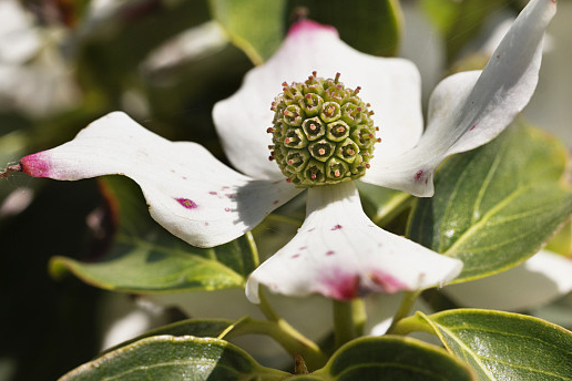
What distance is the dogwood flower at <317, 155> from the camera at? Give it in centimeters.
~12.1cm
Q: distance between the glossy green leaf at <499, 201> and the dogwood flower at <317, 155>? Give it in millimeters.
~20mm
